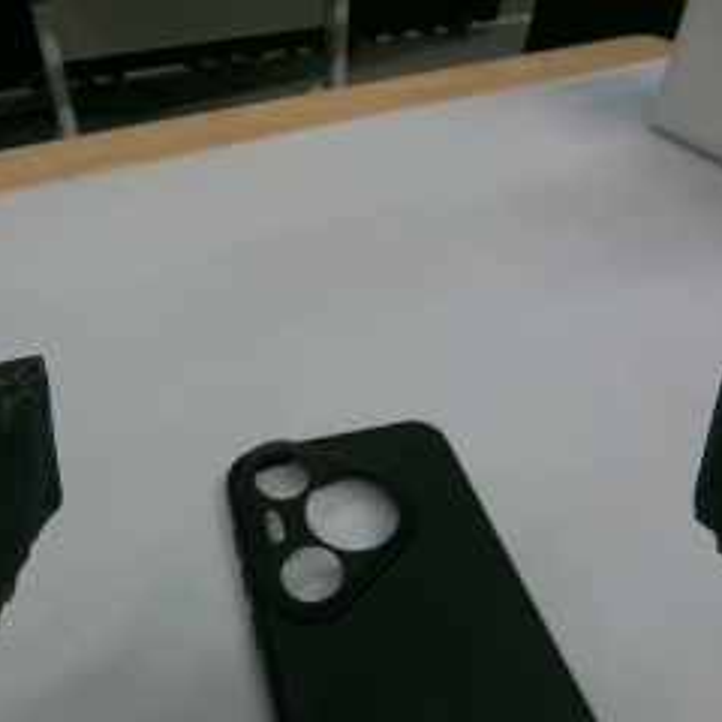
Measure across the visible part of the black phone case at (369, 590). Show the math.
Real size ≈ 7.3 cm
Opposite edges: (254, 607), (513, 569)
Apparent size = √((513 - 254)² + (607 - 569)²) = 262 px
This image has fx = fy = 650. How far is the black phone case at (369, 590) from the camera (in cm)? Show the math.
Depth = focal length × real size / apparent size = 650 × 7.3 / 262 = 18.1 cm
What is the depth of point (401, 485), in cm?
20.3
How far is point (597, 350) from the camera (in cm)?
27.2
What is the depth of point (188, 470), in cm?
22.1
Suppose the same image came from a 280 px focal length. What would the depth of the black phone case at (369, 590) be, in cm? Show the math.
Depth = focal length × real size / apparent size = 280 × 7.3 / 262 = 7.8 cm
